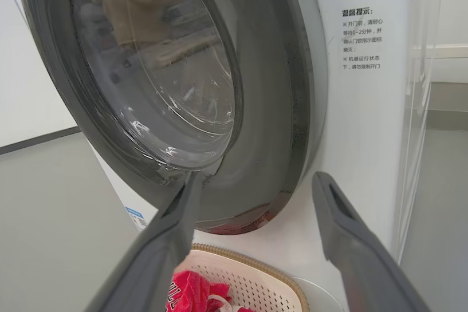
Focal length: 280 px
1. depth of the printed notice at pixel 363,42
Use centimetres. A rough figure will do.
23
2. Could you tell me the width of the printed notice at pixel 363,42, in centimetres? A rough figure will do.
3
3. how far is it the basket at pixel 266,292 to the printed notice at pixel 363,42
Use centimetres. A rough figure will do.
44
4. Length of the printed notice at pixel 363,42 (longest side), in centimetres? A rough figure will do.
5
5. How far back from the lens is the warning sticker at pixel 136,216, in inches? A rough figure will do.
28
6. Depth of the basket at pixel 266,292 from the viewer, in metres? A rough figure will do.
0.49
